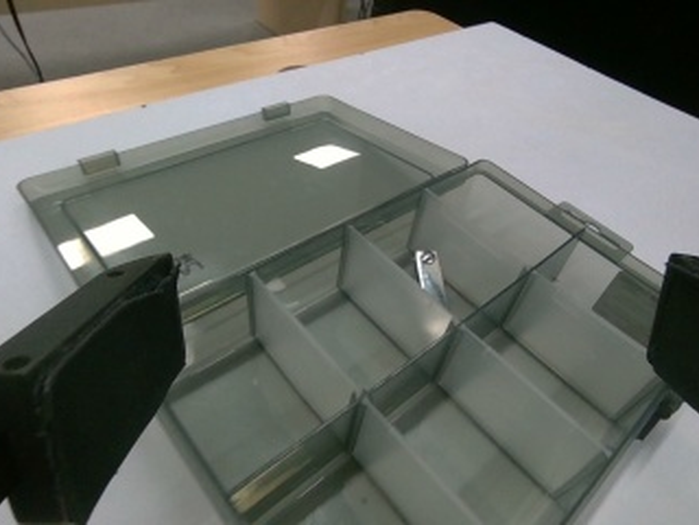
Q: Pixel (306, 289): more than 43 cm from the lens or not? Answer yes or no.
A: no
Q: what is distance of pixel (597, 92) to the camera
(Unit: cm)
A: 42.9
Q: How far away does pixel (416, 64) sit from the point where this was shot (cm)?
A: 42.7
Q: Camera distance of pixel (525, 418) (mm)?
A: 166
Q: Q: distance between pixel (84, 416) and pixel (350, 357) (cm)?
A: 15.0
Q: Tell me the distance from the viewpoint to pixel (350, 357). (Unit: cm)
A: 20.8
